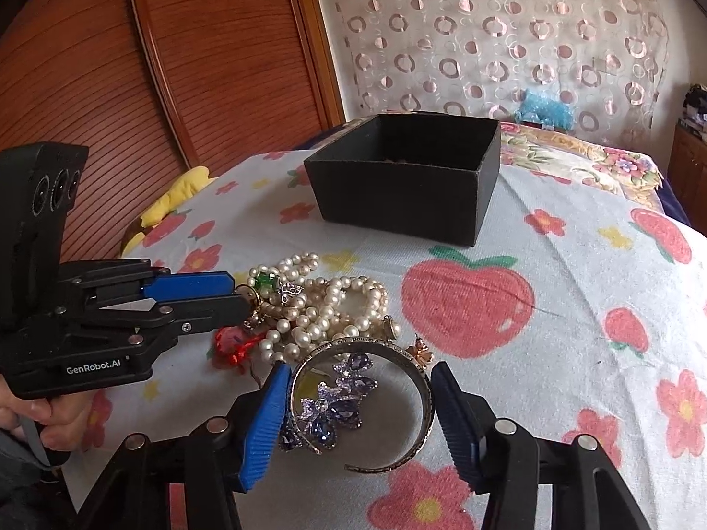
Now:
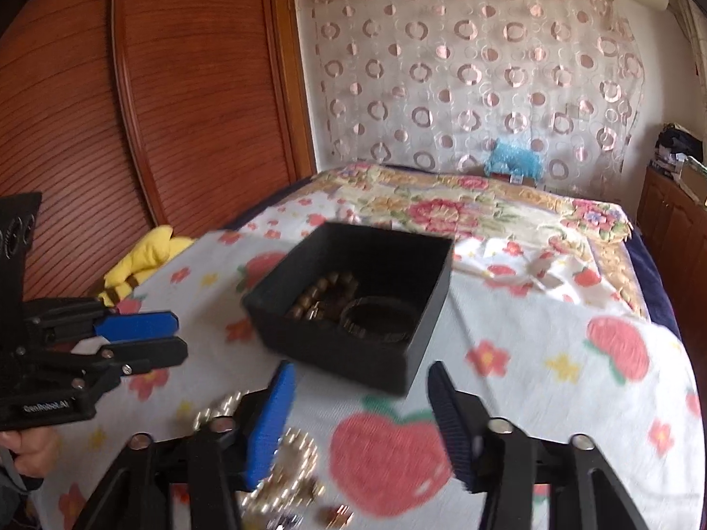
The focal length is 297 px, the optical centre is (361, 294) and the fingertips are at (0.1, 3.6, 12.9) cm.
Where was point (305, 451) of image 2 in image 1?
[376, 293]
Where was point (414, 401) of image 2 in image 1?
[483, 249]
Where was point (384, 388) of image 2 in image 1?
[452, 239]
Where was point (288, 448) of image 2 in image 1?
[358, 292]
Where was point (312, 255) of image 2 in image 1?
[368, 136]
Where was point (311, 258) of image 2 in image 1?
[367, 139]
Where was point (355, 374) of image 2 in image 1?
[421, 223]
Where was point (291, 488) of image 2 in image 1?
[362, 325]
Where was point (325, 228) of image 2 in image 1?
[377, 120]
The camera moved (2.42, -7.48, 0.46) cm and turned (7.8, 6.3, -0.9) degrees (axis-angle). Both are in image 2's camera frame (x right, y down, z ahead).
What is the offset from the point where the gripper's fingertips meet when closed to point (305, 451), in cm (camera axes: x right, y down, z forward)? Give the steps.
In image 1: (376, 293)
Lens distortion: too large to triangulate
Depth by eye ≈ 16.1 cm
Right of the camera ≈ -3.4 cm
Down from the camera ≈ 9.6 cm
From the fingertips = (right, down, depth) - fingertips = (-3.4, 9.6, 16.1) - (0.1, 3.6, 12.9) = (-3.5, 6.0, 3.2) cm
Between the fingers? no
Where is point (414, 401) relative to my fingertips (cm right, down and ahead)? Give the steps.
In image 1: (483, 249)
Lens distortion: too large to triangulate
Depth by eye ≈ 18.9 cm
Right of the camera ≈ 3.6 cm
Down from the camera ≈ 7.2 cm
From the fingertips = (right, down, depth) - fingertips = (3.6, 7.2, 18.9) - (0.1, 3.6, 12.9) = (3.5, 3.6, 6.0) cm
Between the fingers? no
